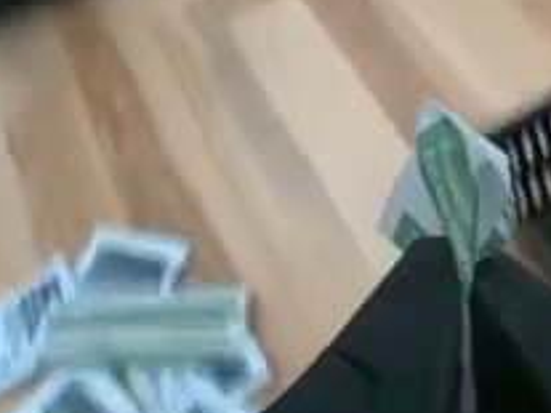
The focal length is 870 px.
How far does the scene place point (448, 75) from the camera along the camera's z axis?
42.0cm

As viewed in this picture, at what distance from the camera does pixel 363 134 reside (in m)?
0.41

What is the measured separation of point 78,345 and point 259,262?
0.08m

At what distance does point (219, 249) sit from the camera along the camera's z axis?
39.3cm

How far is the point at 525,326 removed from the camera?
7.9cm

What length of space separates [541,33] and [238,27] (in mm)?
165

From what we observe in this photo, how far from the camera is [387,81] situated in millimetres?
428

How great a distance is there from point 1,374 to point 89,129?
0.446 ft

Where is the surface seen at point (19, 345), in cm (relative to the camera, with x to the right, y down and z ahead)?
(-10.6, 5.7, 38.6)

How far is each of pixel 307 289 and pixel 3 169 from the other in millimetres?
183

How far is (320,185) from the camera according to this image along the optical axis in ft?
1.31

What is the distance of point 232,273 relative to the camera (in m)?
0.38

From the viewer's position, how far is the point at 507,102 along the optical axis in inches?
15.77

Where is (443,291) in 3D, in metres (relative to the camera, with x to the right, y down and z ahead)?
(0.017, 0.009, 0.089)

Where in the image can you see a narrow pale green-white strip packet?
[451, 193]
